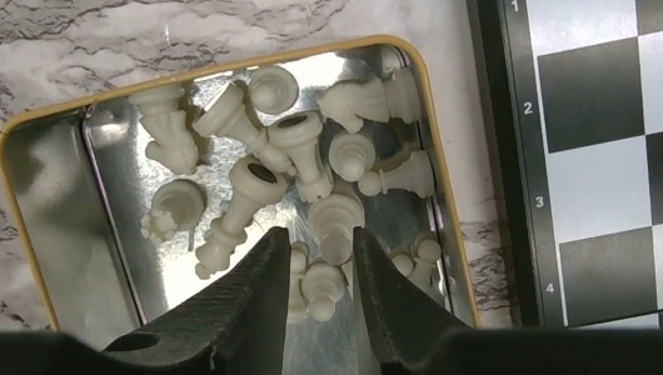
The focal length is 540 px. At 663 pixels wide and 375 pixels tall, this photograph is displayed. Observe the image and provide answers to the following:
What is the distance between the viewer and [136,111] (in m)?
0.186

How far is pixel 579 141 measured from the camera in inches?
6.77

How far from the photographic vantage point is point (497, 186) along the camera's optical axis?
0.188 metres

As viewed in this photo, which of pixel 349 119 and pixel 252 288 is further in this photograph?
pixel 349 119

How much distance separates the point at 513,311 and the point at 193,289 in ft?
0.391

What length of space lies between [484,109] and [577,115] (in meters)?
0.029

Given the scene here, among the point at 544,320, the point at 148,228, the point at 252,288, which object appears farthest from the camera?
the point at 544,320

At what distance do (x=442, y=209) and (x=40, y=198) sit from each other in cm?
12.5

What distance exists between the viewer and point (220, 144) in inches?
7.39

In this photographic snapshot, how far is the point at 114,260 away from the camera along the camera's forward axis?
19.6cm

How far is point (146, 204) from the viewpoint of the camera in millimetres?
194

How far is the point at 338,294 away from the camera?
0.646 feet

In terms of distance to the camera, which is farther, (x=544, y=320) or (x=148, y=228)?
(x=544, y=320)

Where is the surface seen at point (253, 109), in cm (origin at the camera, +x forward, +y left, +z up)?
(18.1, 2.6, 2.6)

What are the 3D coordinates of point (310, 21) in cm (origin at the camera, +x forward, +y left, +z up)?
(18.0, 0.7, 5.6)

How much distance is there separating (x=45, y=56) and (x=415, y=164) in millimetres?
131

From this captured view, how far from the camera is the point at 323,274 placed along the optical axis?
194mm

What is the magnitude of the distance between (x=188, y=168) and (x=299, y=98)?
0.044 metres

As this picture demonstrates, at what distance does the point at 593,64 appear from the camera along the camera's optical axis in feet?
0.542

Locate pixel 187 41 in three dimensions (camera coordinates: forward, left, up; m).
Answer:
(0.183, 0.049, 0.049)

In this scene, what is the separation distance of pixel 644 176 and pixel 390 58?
0.092 meters

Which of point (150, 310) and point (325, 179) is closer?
point (325, 179)

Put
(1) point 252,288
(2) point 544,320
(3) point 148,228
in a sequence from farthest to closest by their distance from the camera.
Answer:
(2) point 544,320 → (3) point 148,228 → (1) point 252,288
